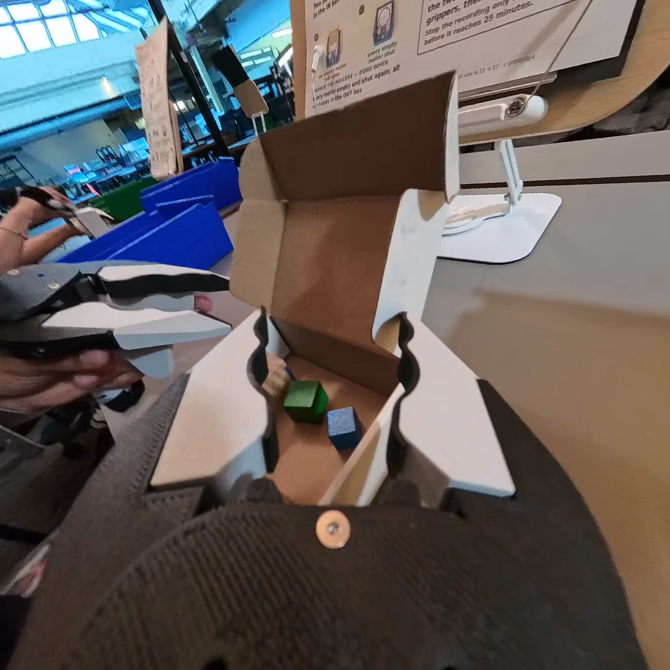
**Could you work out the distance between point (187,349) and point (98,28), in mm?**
7516 mm

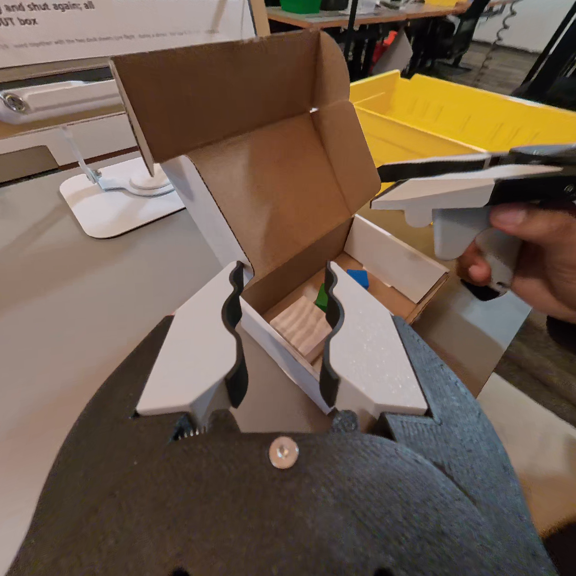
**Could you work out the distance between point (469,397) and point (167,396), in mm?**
81 mm

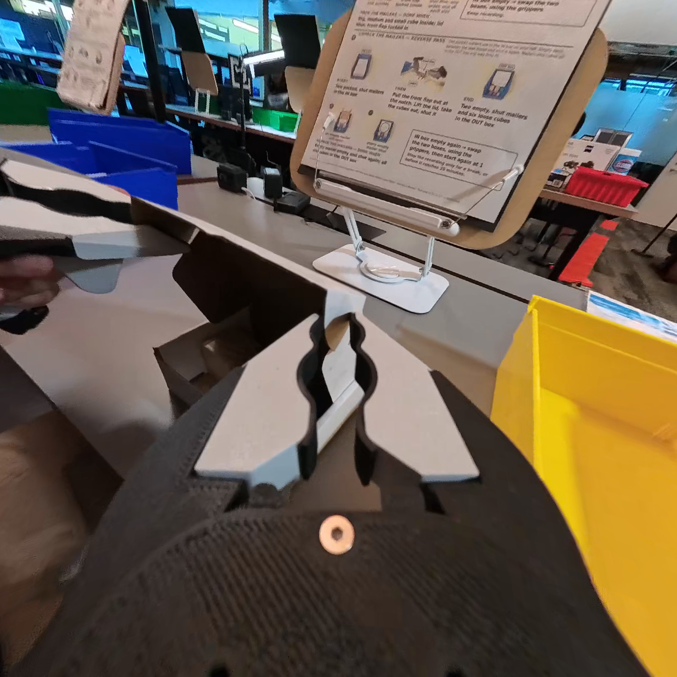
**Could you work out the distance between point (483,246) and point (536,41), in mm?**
210 mm

